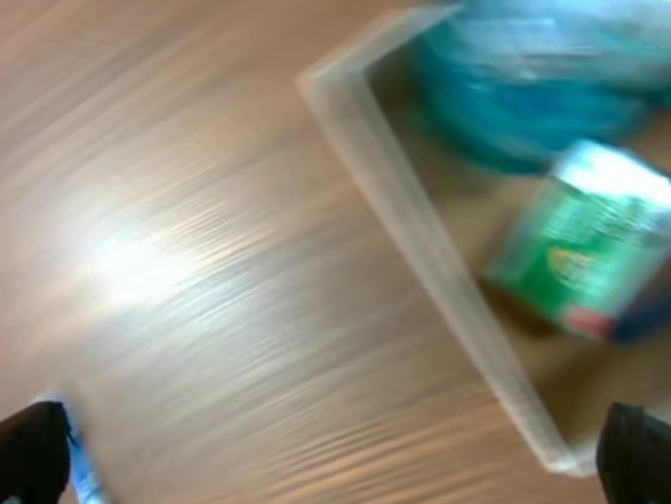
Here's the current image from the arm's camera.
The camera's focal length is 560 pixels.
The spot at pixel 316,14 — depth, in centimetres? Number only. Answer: 32.5
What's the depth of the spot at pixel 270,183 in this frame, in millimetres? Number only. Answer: 334
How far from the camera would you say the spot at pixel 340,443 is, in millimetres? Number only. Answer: 333
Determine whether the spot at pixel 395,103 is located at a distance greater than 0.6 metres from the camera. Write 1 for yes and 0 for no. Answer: 0
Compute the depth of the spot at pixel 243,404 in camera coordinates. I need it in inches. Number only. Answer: 13.5
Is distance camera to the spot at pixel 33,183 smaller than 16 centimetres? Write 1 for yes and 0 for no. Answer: 0
